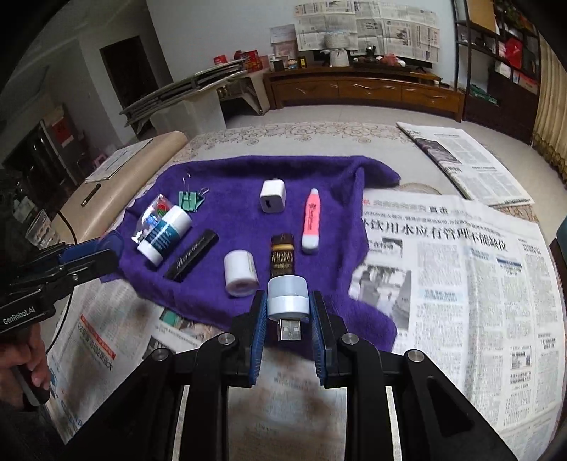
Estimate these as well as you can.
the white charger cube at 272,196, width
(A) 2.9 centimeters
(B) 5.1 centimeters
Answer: (A) 2.9 centimeters
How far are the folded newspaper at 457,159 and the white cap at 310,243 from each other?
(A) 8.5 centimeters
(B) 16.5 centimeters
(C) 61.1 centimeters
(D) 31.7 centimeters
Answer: (D) 31.7 centimeters
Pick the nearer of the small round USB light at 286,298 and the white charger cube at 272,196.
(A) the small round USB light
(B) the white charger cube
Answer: (A) the small round USB light
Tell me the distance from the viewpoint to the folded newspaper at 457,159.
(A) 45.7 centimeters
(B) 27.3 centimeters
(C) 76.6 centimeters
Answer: (B) 27.3 centimeters
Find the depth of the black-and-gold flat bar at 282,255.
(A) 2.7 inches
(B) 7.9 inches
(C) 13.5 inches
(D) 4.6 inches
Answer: (B) 7.9 inches
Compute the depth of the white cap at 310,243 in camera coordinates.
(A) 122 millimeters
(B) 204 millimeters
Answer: (B) 204 millimeters
